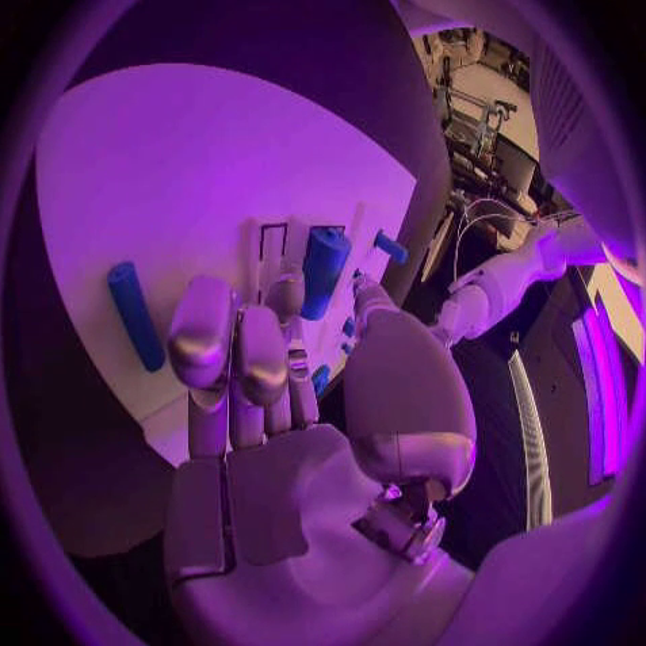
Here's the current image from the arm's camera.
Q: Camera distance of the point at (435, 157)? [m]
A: Its depth is about 0.267 m.
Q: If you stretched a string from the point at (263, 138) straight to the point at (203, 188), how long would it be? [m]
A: It's about 0.040 m.
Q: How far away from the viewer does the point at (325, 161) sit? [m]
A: Roughly 0.115 m from the viewpoint.
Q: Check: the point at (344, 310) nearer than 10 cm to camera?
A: No.
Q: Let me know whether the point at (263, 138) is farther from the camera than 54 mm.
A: Yes.
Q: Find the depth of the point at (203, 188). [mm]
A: Somewhere near 70 mm.
